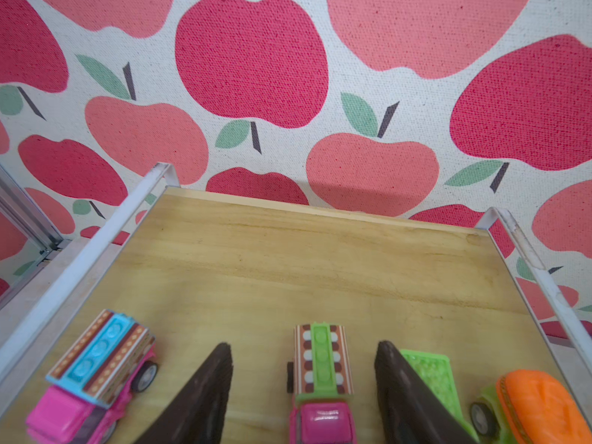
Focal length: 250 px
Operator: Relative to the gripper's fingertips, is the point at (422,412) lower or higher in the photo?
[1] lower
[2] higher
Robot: 1
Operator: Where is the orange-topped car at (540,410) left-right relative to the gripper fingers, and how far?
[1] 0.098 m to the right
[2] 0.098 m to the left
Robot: 1
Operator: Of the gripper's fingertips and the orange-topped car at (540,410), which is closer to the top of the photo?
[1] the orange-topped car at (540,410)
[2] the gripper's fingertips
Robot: 2
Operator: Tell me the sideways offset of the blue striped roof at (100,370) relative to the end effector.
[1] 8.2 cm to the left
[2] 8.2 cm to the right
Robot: 1
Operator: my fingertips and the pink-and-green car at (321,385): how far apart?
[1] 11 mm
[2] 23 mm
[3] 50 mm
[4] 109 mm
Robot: 2
